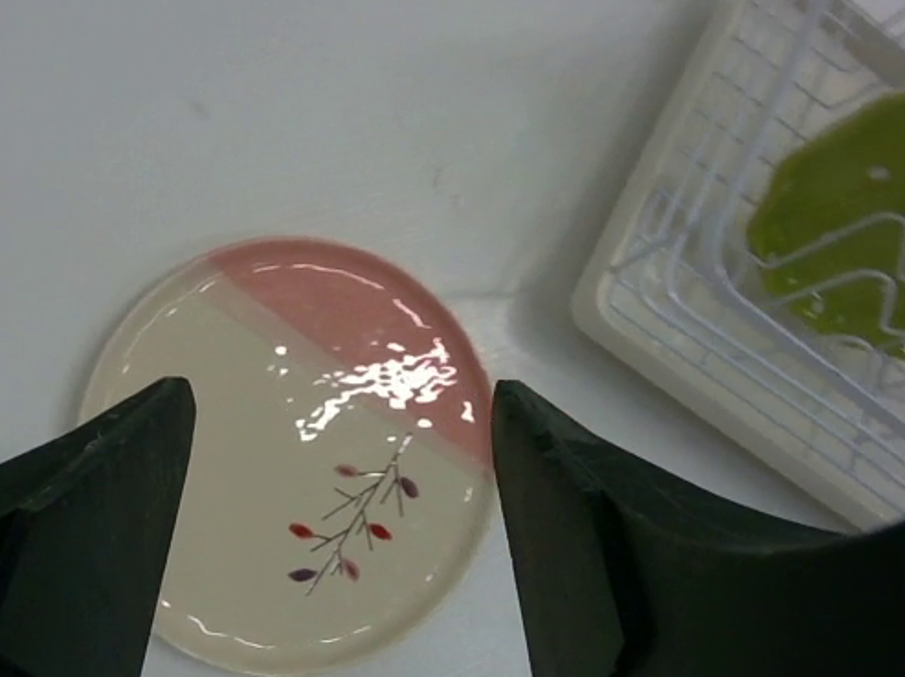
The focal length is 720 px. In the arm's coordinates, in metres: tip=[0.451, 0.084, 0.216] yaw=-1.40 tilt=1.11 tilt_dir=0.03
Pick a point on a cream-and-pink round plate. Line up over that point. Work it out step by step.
Cream-and-pink round plate: pixel (338, 494)
Going straight down, the gripper lands at: (241, 411)
Offset right in the image ≈ 0.049 m
Offset up in the image ≈ -0.040 m
Image right, in the arm's axes = (cos(yaw), sin(yaw)) = (cos(-1.40), sin(-1.40)) = (0.170, -0.985)
Image up, in the arm's axes = (-sin(yaw), cos(yaw)) = (0.985, 0.170)
Move = offset right · image right + offset up · image up = 0.049 · (0.170, -0.985) + (-0.040) · (0.985, 0.170) = (-0.031, -0.055) m
Goal = tip + move = (0.451, 0.084) + (-0.031, -0.055) = (0.420, 0.029) m
Distance to move = √((-0.031)² + (-0.055)²) = 0.063 m
Already lined up (within 0.02 m)? 0.063 ≥ 0.02, so no
